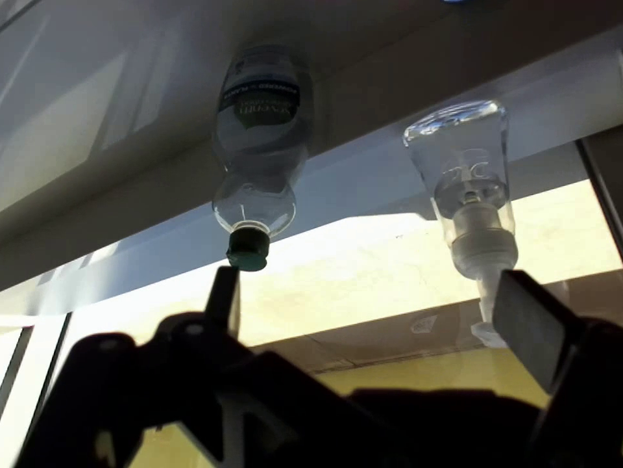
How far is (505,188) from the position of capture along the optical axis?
0.351m

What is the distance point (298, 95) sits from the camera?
1.370 feet

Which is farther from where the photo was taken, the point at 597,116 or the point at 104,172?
the point at 104,172

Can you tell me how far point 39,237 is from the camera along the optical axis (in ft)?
2.290

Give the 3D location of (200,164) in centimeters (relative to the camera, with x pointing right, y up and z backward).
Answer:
(-12.6, 7.9, -53.4)

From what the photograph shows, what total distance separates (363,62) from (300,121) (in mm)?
107

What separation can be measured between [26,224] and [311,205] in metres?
0.500

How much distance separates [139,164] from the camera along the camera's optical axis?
59.5 centimetres

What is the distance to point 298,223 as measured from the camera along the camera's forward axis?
53.1 cm

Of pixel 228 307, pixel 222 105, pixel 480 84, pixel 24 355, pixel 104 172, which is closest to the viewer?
pixel 228 307

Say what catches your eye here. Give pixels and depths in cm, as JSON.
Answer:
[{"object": "pump bottle", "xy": [468, 182], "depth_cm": 35.8}, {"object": "sill", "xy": [365, 171], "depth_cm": 44.9}]

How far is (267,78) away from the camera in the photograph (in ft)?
1.377

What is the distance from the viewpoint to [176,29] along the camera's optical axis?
0.440m

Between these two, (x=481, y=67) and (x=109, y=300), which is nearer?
(x=481, y=67)

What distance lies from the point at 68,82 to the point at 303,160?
0.286m

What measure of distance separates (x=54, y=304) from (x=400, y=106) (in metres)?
0.612

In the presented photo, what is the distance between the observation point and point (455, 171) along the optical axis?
36.8cm

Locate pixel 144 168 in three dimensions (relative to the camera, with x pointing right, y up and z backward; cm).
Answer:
(-21.6, 8.5, -60.2)
